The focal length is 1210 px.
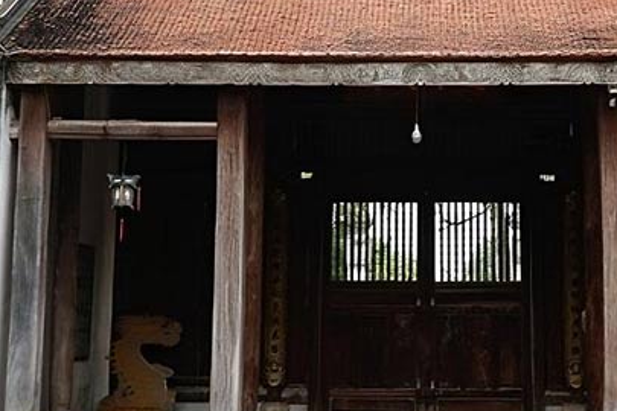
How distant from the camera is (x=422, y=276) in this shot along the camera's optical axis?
45.6ft

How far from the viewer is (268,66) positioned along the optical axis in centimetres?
1042

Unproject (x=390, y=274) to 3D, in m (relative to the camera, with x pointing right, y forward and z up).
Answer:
(0.95, 14.00, -0.79)

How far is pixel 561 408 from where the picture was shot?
1339 centimetres

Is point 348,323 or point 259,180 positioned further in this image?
point 348,323

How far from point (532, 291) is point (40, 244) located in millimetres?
5572

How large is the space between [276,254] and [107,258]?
1853 mm

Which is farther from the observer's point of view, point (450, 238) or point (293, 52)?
point (450, 238)

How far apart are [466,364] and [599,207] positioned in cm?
355

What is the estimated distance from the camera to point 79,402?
44.0 ft

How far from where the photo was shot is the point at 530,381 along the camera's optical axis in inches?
535

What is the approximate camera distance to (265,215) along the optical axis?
1368cm

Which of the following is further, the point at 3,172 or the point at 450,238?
the point at 450,238

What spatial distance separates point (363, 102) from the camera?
12.8m

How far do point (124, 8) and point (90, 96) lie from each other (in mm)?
1708

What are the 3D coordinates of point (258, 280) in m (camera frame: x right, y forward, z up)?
(-0.46, 11.59, -0.70)

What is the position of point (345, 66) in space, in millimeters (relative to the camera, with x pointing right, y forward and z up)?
(312, 10393, 1194)

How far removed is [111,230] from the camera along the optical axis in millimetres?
13862

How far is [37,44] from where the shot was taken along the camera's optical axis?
431 inches

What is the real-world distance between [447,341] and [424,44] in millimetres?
4495

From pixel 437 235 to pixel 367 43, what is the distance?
12.7 feet
